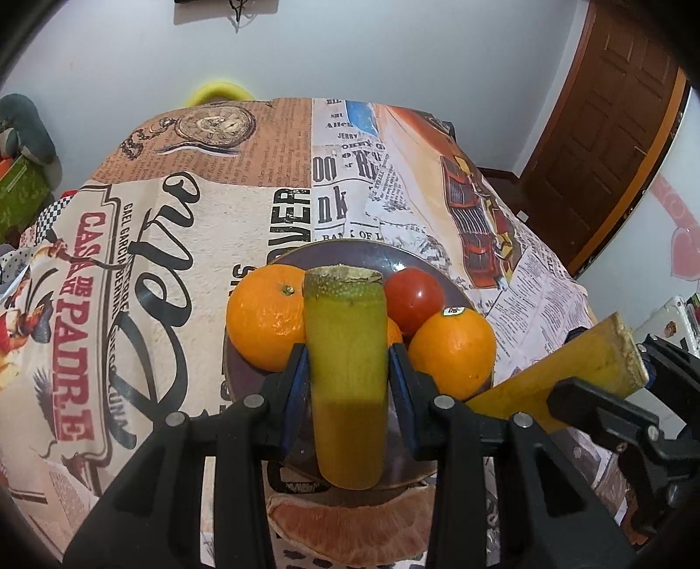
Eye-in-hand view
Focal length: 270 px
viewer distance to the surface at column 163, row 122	0.286 meters
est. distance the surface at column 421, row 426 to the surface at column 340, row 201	0.260 meters
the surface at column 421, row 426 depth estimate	0.069 meters
